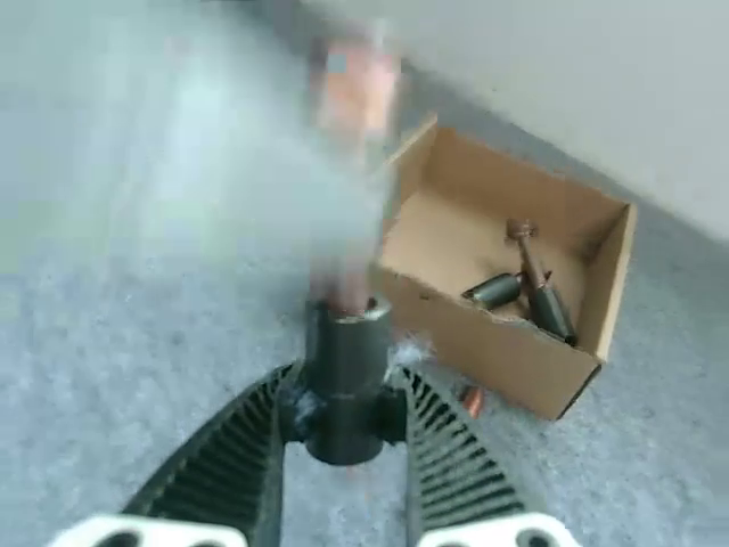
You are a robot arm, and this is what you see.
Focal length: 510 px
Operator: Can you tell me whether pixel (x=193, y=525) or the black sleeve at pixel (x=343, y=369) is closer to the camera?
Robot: pixel (x=193, y=525)
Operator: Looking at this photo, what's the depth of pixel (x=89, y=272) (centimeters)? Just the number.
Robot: 28.1
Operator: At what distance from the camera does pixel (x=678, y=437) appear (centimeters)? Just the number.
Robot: 26.9
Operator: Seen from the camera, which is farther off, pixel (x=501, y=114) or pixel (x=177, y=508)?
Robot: pixel (x=501, y=114)
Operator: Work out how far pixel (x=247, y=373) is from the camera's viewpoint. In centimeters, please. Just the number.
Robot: 25.2
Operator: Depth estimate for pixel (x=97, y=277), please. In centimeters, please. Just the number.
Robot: 28.0
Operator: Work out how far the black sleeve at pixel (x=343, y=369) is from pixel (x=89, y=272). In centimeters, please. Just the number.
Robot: 23.5
